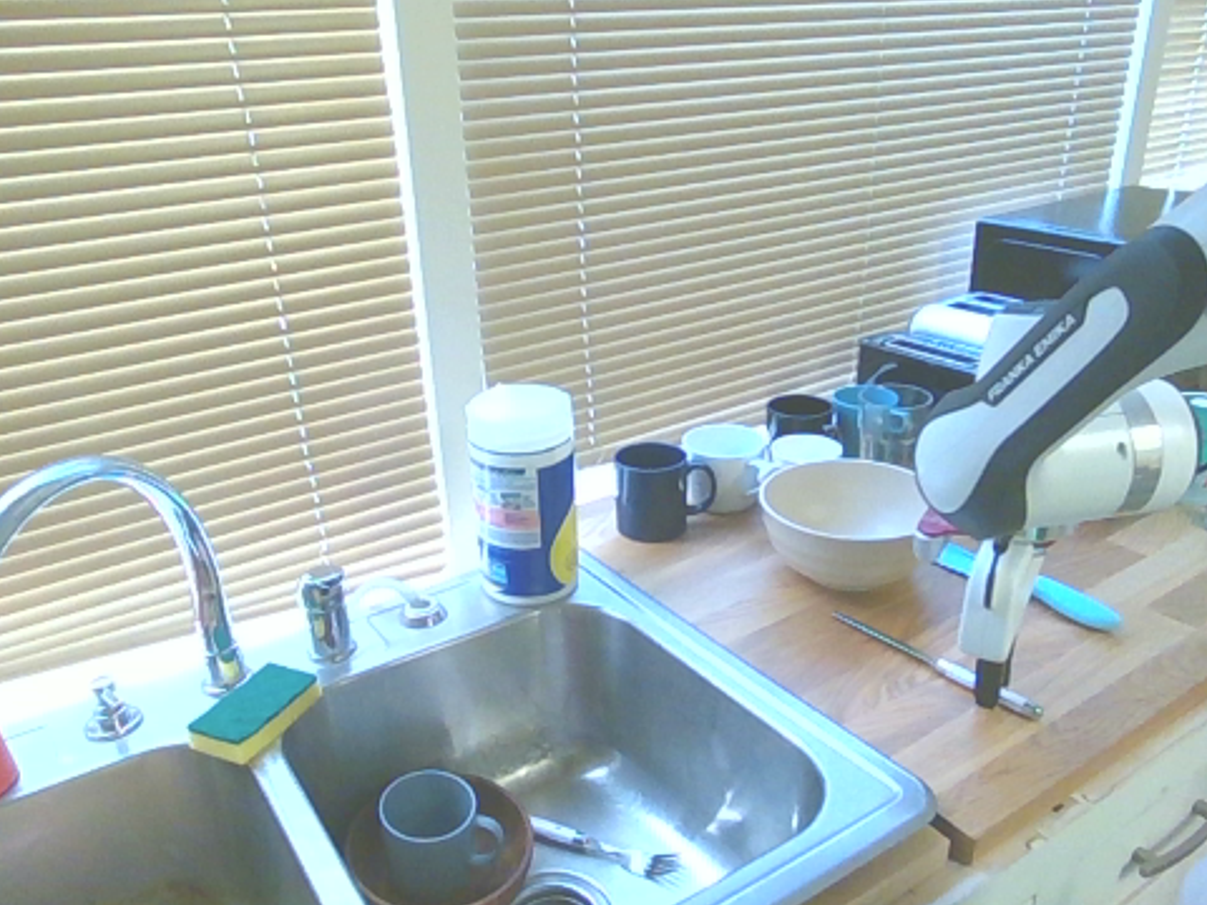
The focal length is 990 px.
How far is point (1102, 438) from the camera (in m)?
0.625
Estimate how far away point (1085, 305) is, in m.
0.534
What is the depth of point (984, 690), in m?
0.834
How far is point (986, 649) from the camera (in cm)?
74.3
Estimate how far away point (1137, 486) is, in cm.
63.4
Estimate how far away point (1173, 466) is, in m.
0.631
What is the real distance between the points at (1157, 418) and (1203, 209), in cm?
18.5
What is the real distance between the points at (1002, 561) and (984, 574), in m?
0.018
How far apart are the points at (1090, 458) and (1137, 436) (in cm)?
3.5
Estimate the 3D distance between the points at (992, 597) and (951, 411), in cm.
16.9
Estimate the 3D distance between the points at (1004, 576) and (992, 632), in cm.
4.3
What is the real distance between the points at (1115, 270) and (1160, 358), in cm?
5.1
